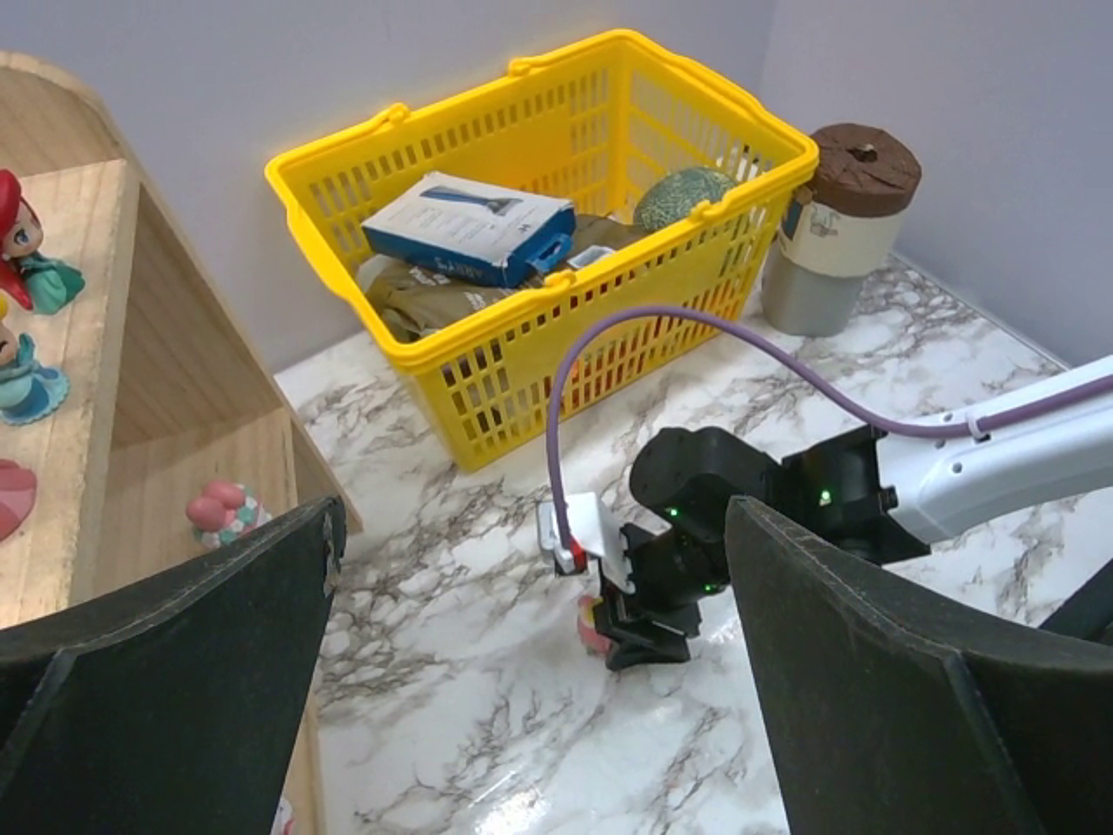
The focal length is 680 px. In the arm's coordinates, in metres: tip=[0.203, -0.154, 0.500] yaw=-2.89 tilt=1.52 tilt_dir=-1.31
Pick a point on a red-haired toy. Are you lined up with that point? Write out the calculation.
Red-haired toy: at (40, 282)
Spot straight below the gripper: (583, 820)
Error right in the picture: about -0.209 m
Error up in the picture: about 0.137 m
Picture right, in the arm's axes = (cos(yaw), sin(yaw)) = (cos(-2.89), sin(-2.89)) = (-0.969, -0.249)
Picture up, in the arm's axes = (-sin(yaw), cos(yaw)) = (0.249, -0.969)
Move = error right * picture right + error up * picture up = -0.209 * (-0.969, -0.249) + 0.137 * (0.249, -0.969) = (0.237, -0.081) m
Goal = tip + move = (0.203, -0.154) + (0.237, -0.081) = (0.440, -0.235) m
Distance to move = sqrt(0.237^2 + (-0.081)^2) = 0.250 m
Lined up (within 0.02 m)? 0.250 >= 0.02, so no
